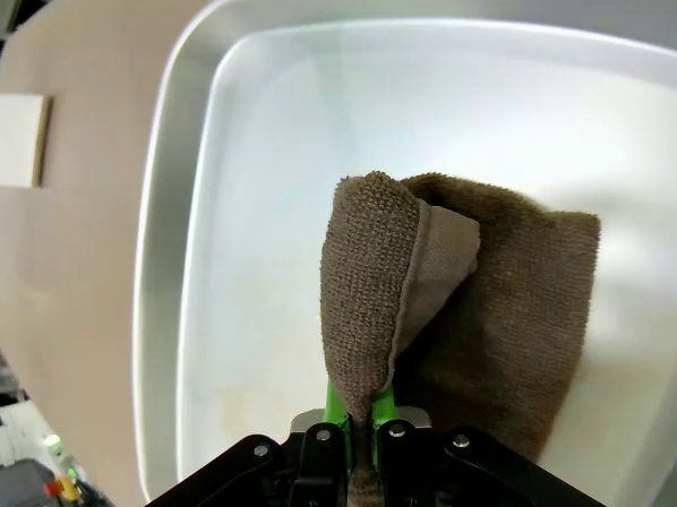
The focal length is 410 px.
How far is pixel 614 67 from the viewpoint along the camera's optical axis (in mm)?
118

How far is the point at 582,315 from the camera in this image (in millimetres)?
118

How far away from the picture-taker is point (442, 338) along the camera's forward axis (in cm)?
13.4

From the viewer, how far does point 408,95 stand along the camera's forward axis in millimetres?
161

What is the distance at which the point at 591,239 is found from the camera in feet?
0.379

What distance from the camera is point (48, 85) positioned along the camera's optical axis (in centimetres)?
38.5

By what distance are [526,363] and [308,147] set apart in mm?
131

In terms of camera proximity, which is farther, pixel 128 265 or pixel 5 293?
pixel 5 293

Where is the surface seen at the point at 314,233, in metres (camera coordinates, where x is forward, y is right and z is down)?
(0.188, -0.011, -0.009)

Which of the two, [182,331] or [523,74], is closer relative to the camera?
[523,74]

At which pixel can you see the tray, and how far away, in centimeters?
[169, 267], 22.7 centimeters

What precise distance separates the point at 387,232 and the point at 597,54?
0.359ft

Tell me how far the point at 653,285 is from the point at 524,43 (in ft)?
0.335

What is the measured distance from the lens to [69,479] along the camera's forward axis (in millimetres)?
667

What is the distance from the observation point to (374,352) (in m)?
0.112

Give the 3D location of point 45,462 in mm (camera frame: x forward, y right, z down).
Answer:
(611, -598, 420)

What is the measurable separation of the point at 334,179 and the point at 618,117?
0.396ft

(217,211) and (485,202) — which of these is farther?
(217,211)
